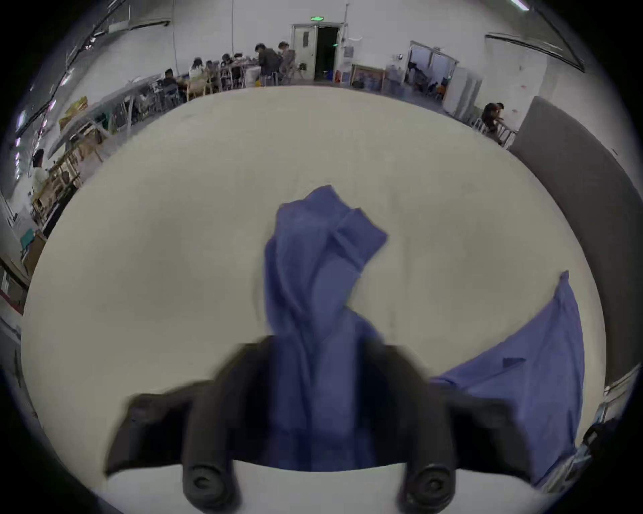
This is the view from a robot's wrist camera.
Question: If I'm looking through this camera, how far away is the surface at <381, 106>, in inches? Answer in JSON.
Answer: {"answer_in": 18.8}

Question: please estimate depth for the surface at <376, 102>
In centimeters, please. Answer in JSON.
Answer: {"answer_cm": 51.1}

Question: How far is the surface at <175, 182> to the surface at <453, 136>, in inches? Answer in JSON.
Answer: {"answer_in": 28.4}

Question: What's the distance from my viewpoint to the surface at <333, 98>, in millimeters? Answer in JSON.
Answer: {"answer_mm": 470}

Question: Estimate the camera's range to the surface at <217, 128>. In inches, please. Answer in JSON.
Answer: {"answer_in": 12.0}

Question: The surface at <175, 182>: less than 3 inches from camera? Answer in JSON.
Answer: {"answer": false}

